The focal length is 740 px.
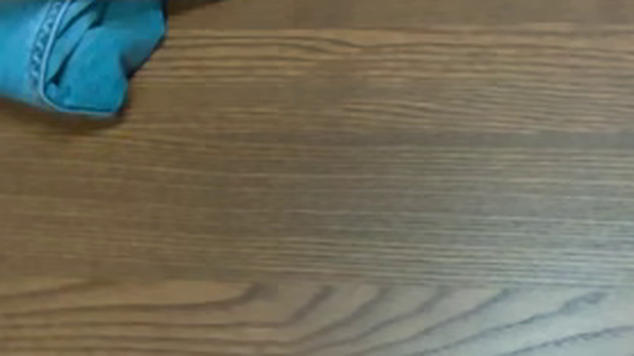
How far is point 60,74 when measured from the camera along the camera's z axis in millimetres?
427

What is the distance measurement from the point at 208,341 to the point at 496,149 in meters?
0.188

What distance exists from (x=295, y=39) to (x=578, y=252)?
0.207 meters

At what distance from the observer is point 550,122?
0.413m

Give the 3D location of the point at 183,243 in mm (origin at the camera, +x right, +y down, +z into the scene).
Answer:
(-73, 36, 410)

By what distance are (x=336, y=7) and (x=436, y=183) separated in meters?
0.132

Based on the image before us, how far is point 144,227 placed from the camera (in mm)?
417

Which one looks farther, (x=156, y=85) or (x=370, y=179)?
(x=156, y=85)

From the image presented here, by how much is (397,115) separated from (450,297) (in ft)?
0.365

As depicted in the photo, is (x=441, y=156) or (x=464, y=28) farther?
(x=464, y=28)

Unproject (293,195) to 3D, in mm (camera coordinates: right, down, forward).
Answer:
(-13, 10, 414)

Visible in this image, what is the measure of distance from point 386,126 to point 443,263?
87 mm

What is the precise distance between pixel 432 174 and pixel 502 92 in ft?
0.216

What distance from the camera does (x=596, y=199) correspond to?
391 mm

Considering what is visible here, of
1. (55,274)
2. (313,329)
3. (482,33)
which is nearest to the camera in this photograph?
(313,329)

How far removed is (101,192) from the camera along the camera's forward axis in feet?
1.409

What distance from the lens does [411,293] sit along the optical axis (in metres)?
0.383

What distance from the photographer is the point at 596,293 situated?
0.371 meters

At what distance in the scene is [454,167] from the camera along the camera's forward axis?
40.9 centimetres

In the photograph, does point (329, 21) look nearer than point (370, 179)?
No

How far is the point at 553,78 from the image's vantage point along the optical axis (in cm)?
42.5

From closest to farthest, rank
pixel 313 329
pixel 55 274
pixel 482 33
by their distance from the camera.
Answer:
1. pixel 313 329
2. pixel 55 274
3. pixel 482 33

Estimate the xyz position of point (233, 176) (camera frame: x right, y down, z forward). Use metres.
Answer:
(-0.046, 0.000, 0.423)
